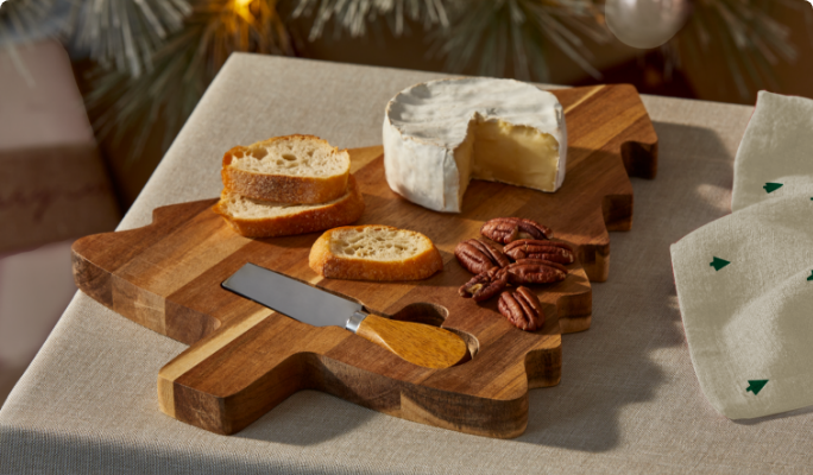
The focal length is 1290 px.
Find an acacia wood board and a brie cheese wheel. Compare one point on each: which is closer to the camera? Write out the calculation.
Acacia wood board: pixel (348, 361), depth: about 62.1 cm
Brie cheese wheel: pixel (472, 139), depth: about 75.1 cm
Comparison: 62.1 < 75.1
Answer: acacia wood board
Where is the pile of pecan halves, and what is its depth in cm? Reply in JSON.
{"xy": [517, 272], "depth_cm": 66.2}
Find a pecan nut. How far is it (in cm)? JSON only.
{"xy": [541, 251], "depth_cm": 68.0}
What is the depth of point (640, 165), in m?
0.781
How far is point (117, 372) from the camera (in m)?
0.650
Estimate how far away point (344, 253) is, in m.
0.680
